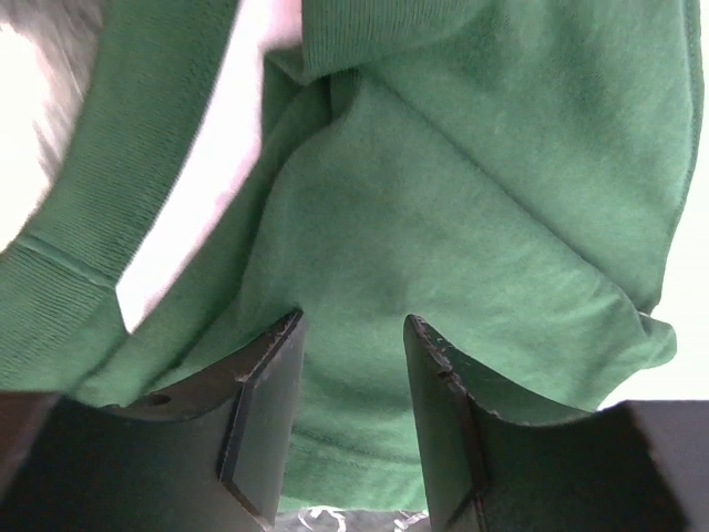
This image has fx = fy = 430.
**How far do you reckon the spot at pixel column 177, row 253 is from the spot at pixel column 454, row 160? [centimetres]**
9 centimetres.

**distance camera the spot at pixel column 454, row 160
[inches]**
5 inches.

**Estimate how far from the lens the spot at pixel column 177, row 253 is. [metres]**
0.13 metres.

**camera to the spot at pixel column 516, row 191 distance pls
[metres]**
0.15 metres.

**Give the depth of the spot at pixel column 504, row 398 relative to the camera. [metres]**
0.08 metres.

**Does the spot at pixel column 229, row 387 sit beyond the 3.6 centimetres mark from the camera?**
Yes.

